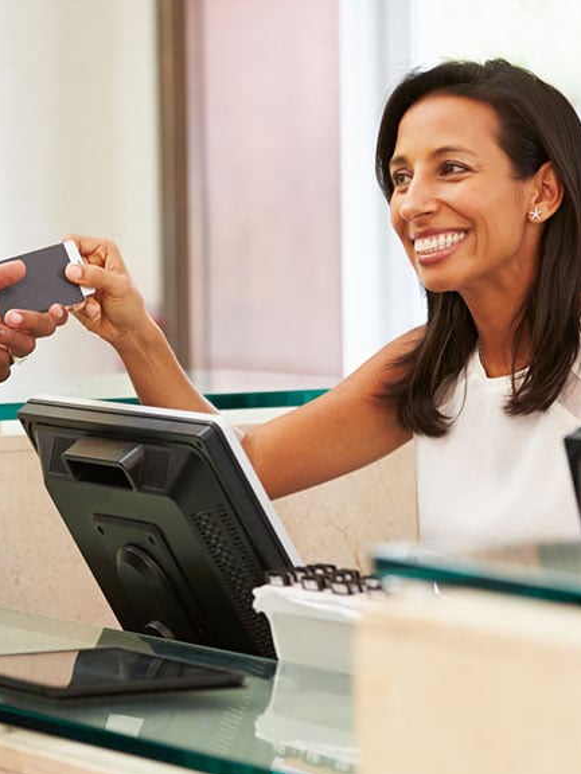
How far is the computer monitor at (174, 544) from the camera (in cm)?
337.7
